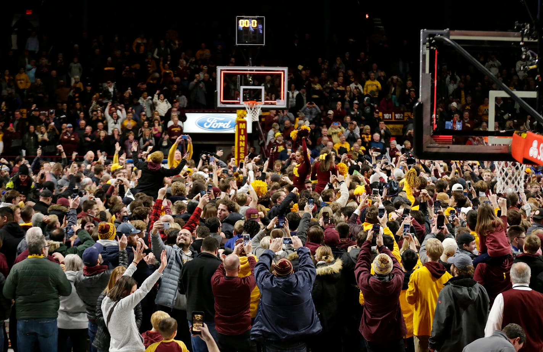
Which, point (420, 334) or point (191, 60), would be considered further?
point (191, 60)

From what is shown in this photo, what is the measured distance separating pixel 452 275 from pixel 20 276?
15.8 feet

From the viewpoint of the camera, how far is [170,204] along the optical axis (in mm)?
10820

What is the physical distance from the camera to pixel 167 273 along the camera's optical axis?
26.8 ft

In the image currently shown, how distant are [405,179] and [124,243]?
5.97m

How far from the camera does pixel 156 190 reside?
499 inches

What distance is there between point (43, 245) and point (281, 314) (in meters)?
2.97

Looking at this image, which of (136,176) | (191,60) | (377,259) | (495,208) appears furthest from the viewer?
(191,60)

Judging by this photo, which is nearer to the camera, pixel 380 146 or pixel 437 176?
pixel 437 176

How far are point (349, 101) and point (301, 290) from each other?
58.9ft

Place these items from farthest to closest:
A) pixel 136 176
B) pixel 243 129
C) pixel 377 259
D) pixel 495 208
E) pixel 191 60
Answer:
pixel 191 60 → pixel 243 129 → pixel 136 176 → pixel 495 208 → pixel 377 259

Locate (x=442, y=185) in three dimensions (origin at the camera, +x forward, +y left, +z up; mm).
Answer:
(12109, -2945, -158)

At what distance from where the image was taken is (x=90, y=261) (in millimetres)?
7793

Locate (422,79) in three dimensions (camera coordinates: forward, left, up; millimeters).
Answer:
(7070, -1524, 976)

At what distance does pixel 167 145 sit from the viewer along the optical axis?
68.5ft

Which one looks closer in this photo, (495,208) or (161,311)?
(161,311)

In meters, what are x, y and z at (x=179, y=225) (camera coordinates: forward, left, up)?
(9.08, 1.19, -0.64)

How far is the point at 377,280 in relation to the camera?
22.9 feet

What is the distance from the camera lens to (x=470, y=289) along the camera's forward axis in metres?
7.05

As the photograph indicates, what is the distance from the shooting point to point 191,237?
888 centimetres

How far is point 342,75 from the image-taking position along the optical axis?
1008 inches

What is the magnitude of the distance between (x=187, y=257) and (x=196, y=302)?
680 millimetres

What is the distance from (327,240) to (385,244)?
0.74 m
